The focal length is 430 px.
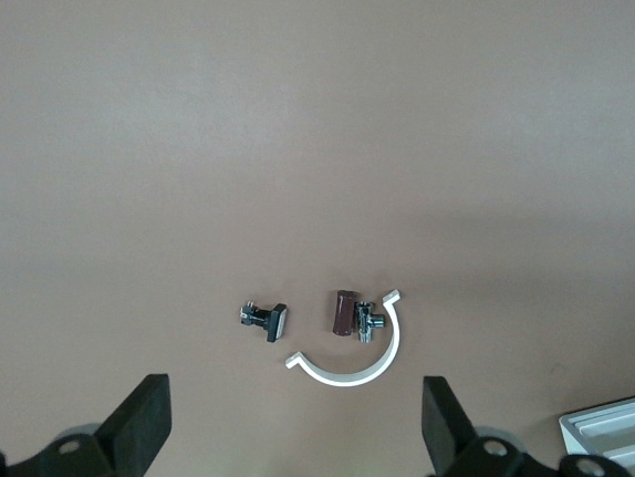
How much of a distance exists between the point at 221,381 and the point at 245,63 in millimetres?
473

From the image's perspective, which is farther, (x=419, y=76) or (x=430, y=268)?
(x=430, y=268)

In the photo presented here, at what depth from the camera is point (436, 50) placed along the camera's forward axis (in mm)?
567

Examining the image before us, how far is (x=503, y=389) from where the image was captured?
650 millimetres

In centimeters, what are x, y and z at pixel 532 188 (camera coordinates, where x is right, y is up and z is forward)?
(30.1, 7.0, 59.3)

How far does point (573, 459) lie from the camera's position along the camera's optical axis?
100mm

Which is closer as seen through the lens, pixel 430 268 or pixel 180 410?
pixel 430 268

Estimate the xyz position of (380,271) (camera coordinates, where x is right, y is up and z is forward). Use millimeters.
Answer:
(91, -48, 626)

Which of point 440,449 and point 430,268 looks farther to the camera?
point 430,268

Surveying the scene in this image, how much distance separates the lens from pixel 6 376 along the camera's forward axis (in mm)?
690

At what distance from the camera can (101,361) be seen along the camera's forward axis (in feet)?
2.22

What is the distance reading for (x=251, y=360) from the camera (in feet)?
2.17

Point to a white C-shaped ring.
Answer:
(347,381)

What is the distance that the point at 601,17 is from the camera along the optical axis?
54.8cm

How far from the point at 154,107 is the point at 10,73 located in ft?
0.68

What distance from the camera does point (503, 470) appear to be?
3.78 inches

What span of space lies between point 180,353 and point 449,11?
62.3 cm

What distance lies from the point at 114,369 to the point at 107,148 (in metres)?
0.34
